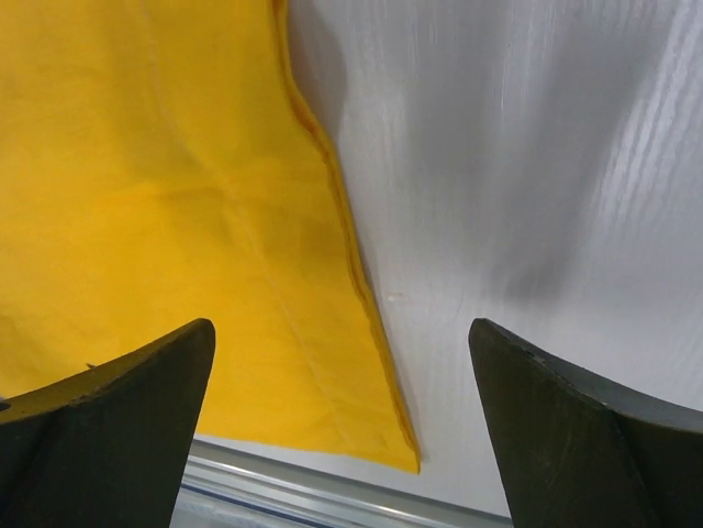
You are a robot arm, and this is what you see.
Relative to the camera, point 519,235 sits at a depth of one hundred thirty-eight millimetres.
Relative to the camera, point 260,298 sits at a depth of one hundred ninety-six millimetres.
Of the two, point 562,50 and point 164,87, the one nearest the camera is point 562,50.
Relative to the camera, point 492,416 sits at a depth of one hundred twenty-nine millimetres.
